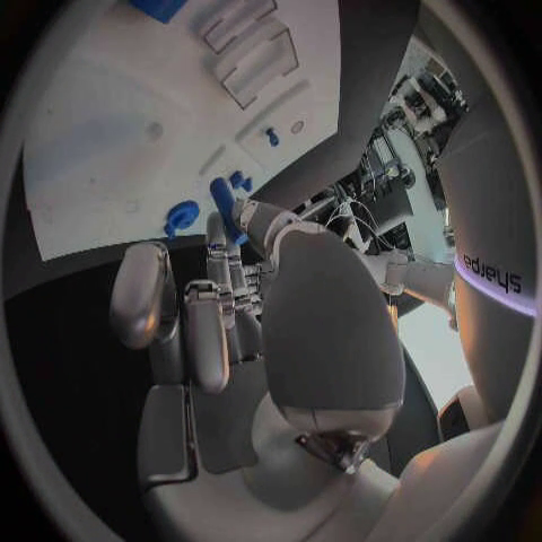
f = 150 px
Q: Does the gap between the lens and the spot at (282,201) exceed 200 millimeters? Format: JSON
A: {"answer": true}
Q: Can you tell me whether the spot at (265,193) or the spot at (150,219) is closer to the camera? Format: JSON
A: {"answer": "spot at (150,219)"}
Q: Which object has the greater depth, the spot at (311,158) or the spot at (281,124)? Format: JSON
A: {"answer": "spot at (311,158)"}
Q: How far is the spot at (185,163) from where the picture was taken (mm)? Format: JSON
A: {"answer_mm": 164}
Q: Tell me if the spot at (351,145) is nearer to the camera than 600 millimeters. Format: JSON
A: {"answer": true}
